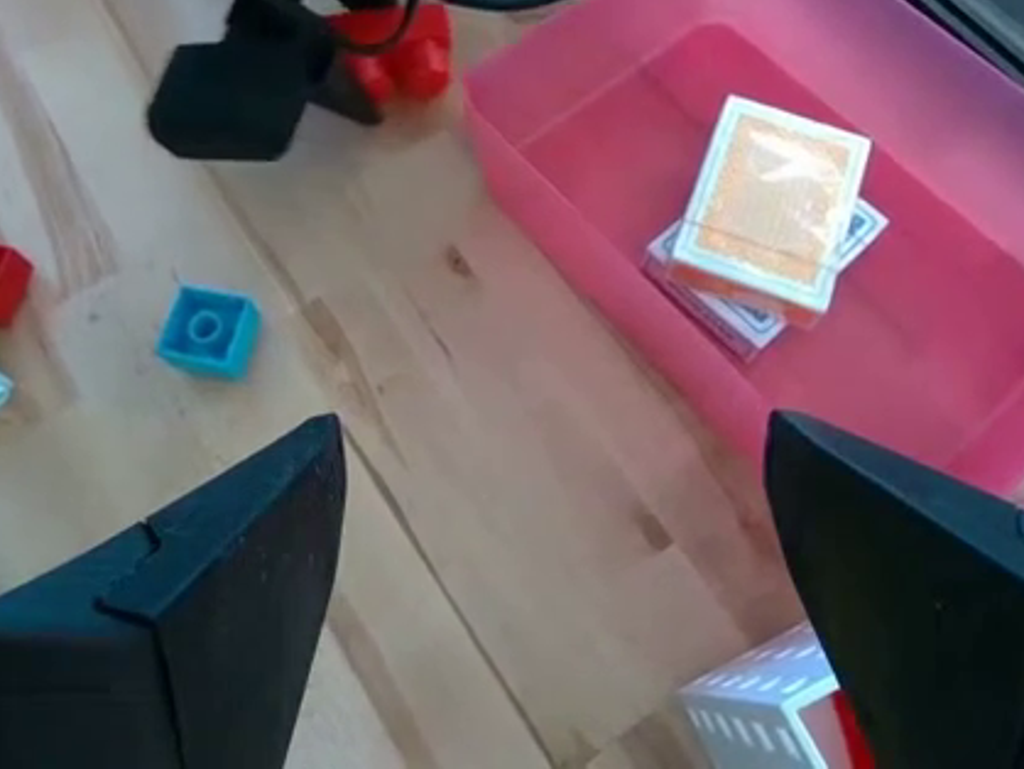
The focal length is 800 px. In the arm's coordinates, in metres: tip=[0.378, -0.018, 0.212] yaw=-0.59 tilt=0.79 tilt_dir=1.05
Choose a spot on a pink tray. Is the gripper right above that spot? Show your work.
Pink tray: pixel (895, 307)
Going straight down, the gripper lands at: (560, 613)
Error right in the image ≈ 0.155 m
Error up in the image ≈ 0.131 m
Image right, in the arm's axes = (cos(yaw), sin(yaw)) = (cos(-0.59), sin(-0.59)) = (0.831, -0.556)
Image up, in the arm's axes = (-sin(yaw), cos(yaw)) = (0.556, 0.831)
Move = error right × image right + error up × image up = 0.155 × (0.831, -0.556) + 0.131 × (0.556, 0.831) = (0.202, 0.023) m
New position = tip + move = (0.378, -0.018) + (0.202, 0.023) = (0.580, 0.005) m
Length of the move = √(0.202² + 0.023²) = 0.203 m
Lined up (within 0.02 m)? 0.203 ≥ 0.02, so no
